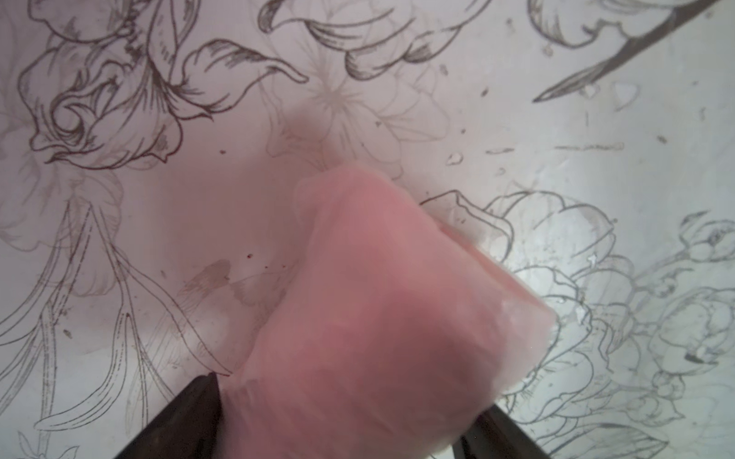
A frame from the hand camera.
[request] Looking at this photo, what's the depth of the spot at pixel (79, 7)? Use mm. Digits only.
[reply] 80
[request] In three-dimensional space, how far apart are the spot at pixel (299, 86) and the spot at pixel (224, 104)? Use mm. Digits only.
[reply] 24
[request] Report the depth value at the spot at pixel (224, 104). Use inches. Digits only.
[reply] 3.5
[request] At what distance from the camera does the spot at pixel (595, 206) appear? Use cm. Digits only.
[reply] 10.4
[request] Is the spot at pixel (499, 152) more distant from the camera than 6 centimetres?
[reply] yes
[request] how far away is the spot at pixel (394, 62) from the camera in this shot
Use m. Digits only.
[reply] 0.089
